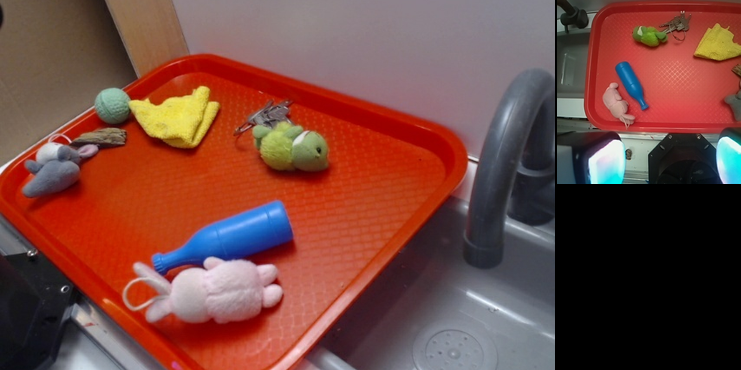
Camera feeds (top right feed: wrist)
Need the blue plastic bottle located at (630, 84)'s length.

4.4 in

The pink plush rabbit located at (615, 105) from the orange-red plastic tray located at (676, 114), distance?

5.3 in

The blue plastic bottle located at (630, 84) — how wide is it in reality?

1.3 in

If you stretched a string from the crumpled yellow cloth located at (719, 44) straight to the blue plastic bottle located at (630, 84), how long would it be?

8.4 in

